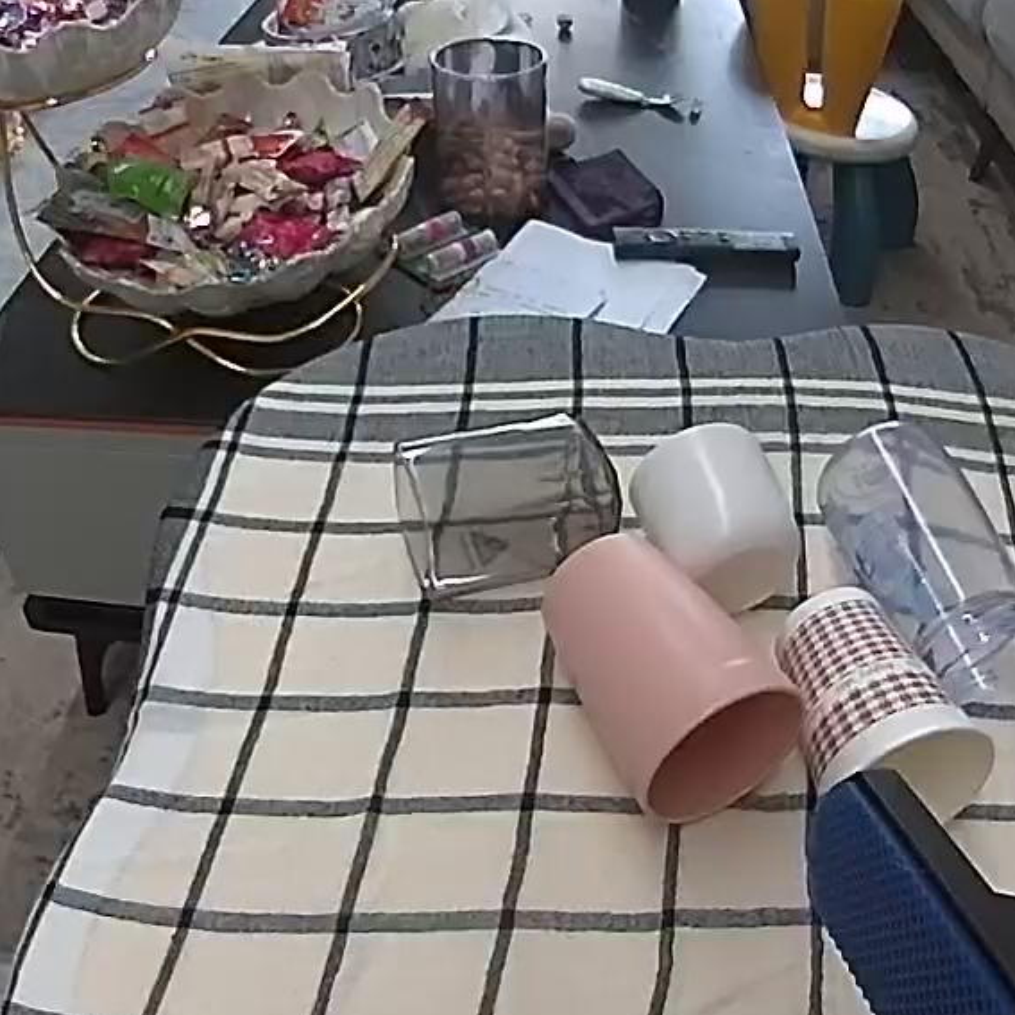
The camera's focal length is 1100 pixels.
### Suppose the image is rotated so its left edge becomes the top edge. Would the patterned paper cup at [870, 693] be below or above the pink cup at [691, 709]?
Below.

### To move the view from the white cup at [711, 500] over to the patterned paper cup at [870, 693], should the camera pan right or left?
Right.

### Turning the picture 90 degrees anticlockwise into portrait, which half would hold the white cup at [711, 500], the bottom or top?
Top.

